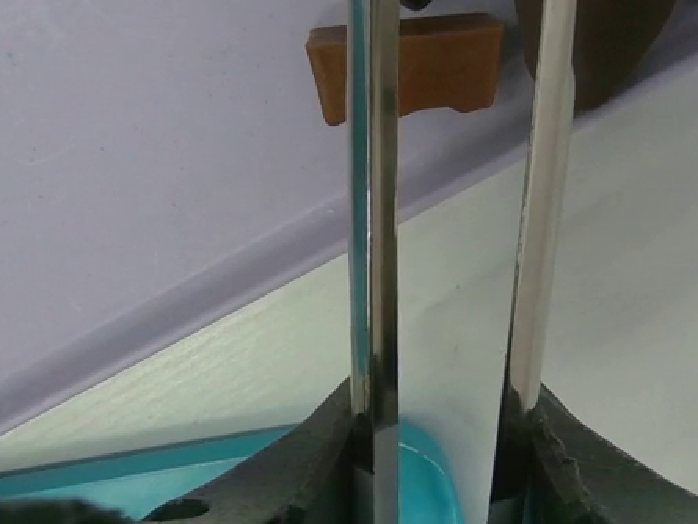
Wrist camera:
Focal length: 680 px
Looking at the surface at (11, 491) and the surface at (540, 487), what sits nearer the lens is the surface at (540, 487).
The range from the camera to the surface at (143, 226) is 16.0 centimeters.
The surface at (87, 485) is more remote from the camera than the surface at (598, 240) by 2.5 centimeters.
In the real scene, the surface at (87, 485) and the surface at (598, 240) are separated by 14.6 centimeters, point to point.
A straight line from the surface at (407, 165) to the surface at (510, 490) would be 8.9 centimeters long.
Between the surface at (407, 165) and the surface at (510, 490), the one that lies farther from the camera is the surface at (407, 165).
Measured point to point, the surface at (11, 491) and the surface at (540, 487) are 15.6 centimeters apart.
